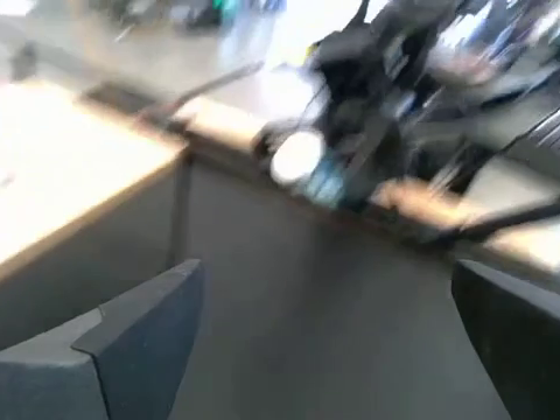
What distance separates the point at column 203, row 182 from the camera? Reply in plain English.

Relative to the camera, the point at column 203, row 182 sits at a depth of 0.564 m.

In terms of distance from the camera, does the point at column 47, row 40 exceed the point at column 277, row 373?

yes

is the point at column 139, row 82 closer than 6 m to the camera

yes

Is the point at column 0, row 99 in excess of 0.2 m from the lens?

yes

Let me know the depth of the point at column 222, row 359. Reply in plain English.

Seen from the camera, the point at column 222, row 359 lies at a depth of 0.349 m.

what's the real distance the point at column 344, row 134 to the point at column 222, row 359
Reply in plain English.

In the real scene, the point at column 344, row 134 and the point at column 222, row 359 are separated by 0.233 m, point to point.

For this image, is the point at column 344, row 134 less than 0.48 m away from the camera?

yes

